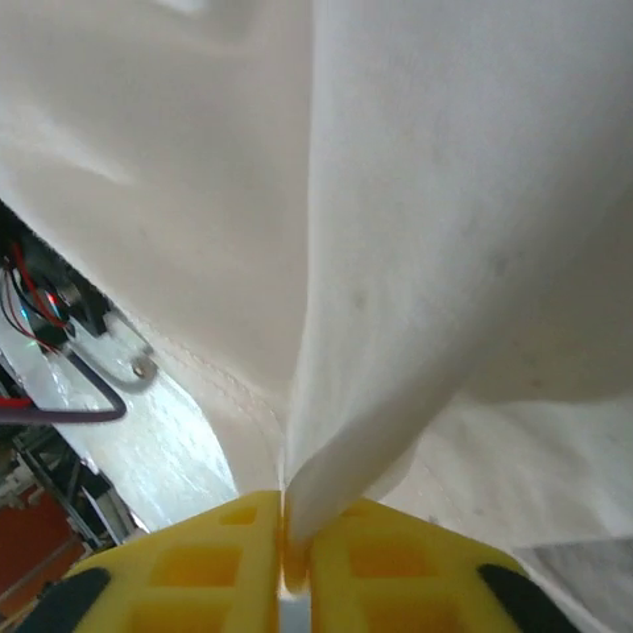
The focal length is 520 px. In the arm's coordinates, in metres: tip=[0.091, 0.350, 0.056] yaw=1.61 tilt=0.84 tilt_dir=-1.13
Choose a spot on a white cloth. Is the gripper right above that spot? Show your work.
White cloth: pixel (458, 198)
Going straight down, the gripper lands at: (424, 387)
Offset right in the image ~ 0.000 m
Offset up in the image ~ 0.048 m
Image right, in the arm's axes = (cos(yaw), sin(yaw)) = (cos(1.61), sin(1.61)) = (-0.039, 0.999)
Image up, in the arm's axes = (-sin(yaw), cos(yaw)) = (-0.999, -0.039)
Move = offset right * image right + offset up * image up = 0.000 * (-0.039, 0.999) + 0.048 * (-0.999, -0.039) = (-0.048, -0.002) m
Target = tip + move = (0.091, 0.350) + (-0.048, -0.002) = (0.043, 0.348) m
Length of the move = sqrt((-0.048)**2 + (-0.002)**2) = 0.048 m
Lined up (within 0.02 m)? 0.048 >= 0.02, so no
